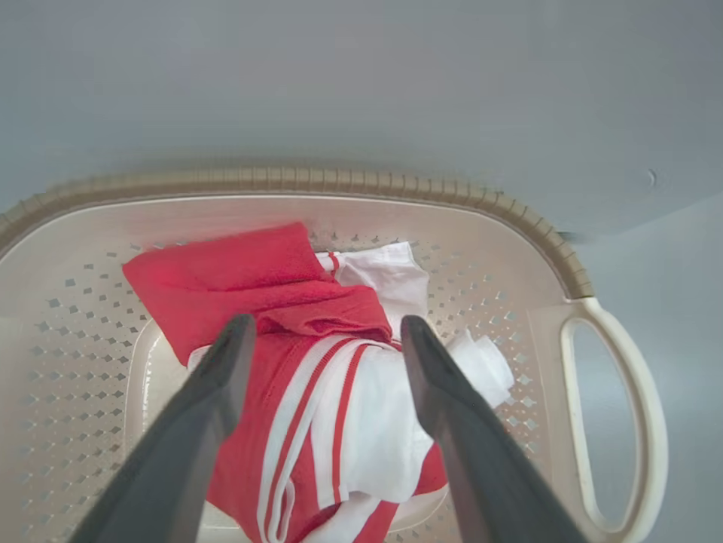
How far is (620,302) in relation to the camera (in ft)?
1.18

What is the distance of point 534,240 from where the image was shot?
0.17 meters

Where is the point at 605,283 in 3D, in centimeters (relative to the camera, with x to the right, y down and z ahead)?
(23.2, 1.2, 36.0)

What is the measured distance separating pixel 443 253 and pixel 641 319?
27.6 cm

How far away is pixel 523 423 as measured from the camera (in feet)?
0.59

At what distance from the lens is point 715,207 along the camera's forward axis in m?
0.41

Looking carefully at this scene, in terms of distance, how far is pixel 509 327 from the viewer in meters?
0.19

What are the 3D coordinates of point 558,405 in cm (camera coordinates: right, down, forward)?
(8.7, 5.9, 16.3)

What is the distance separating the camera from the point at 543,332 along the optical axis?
17.5cm

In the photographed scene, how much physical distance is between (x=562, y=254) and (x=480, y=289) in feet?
0.16

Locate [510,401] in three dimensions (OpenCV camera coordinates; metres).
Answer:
(0.076, 0.067, 0.188)

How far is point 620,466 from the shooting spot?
0.32 meters

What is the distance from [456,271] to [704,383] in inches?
13.30

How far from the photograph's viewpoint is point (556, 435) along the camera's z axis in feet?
0.53

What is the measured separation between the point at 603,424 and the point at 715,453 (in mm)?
132

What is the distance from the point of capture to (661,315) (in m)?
0.37

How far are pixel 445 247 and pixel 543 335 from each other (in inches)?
2.56
